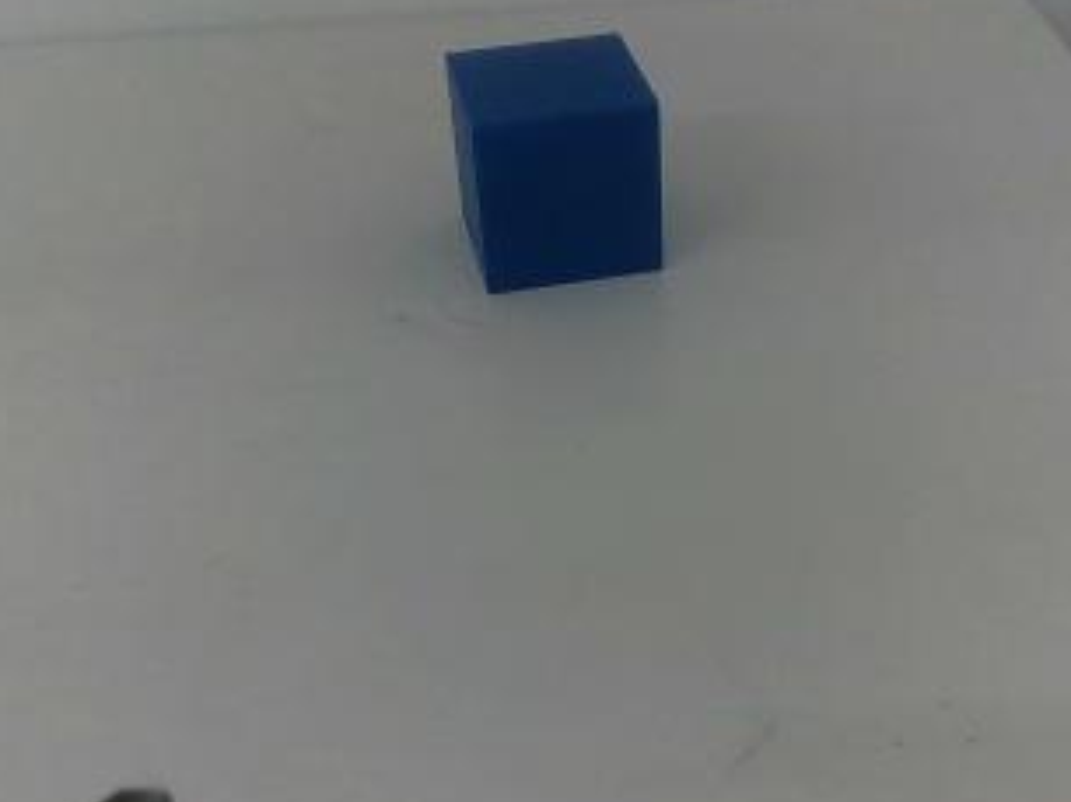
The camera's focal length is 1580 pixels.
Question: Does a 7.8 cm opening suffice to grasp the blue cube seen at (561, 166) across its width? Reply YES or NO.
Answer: YES

